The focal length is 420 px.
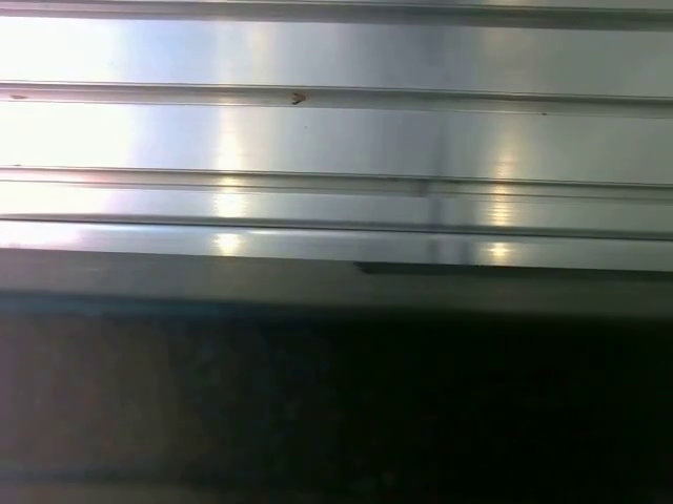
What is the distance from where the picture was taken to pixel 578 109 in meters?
0.194

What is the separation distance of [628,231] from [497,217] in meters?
0.071

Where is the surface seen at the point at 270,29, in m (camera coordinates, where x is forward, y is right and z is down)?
(0.189, -0.029, -0.103)

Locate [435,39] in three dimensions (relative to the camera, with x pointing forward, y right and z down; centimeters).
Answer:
(18.8, 4.6, -9.9)

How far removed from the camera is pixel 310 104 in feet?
0.633

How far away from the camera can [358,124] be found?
197 mm

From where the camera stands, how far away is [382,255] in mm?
223

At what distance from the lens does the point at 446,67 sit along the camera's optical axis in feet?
0.617

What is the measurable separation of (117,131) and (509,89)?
0.184 m

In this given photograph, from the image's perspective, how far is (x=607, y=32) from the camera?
7.30 inches

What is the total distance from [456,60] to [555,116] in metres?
0.057

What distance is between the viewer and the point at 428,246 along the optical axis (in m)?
0.222

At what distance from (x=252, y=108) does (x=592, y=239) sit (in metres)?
0.190

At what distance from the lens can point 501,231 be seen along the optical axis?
22.3 centimetres

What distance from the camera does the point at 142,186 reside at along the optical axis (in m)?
0.214

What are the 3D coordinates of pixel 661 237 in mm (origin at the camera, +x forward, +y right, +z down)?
(220, 175, -10)

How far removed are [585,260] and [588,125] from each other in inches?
2.81

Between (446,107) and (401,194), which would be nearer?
(446,107)

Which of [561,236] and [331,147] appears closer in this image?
[331,147]

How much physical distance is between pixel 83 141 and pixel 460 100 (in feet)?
0.590
